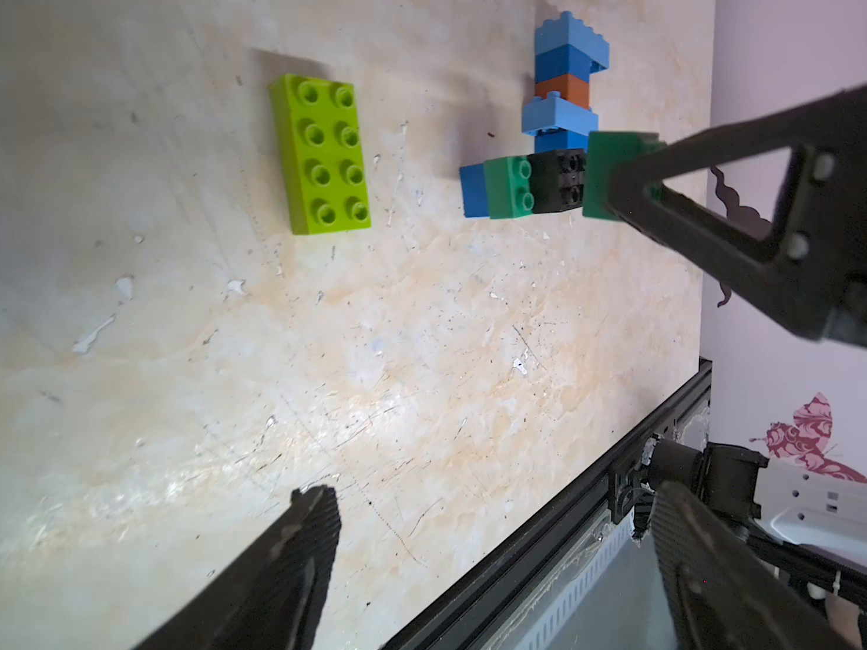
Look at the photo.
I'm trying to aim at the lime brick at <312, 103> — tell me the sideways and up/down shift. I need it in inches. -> left 3.0 in, then up 3.1 in
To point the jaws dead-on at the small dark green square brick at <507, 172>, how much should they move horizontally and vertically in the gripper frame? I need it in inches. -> right 0.4 in, then up 1.7 in
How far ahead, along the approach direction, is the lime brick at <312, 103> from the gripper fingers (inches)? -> 4.7 in
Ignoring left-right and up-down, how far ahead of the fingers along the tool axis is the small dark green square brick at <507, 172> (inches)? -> 6.1 in
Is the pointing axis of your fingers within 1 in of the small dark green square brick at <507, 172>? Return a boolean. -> false
